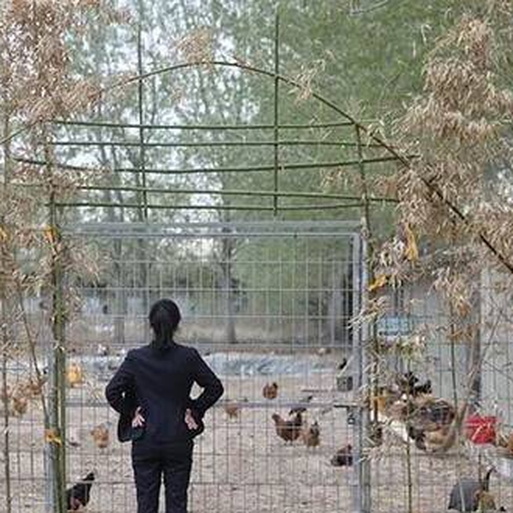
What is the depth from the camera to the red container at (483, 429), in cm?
803.1
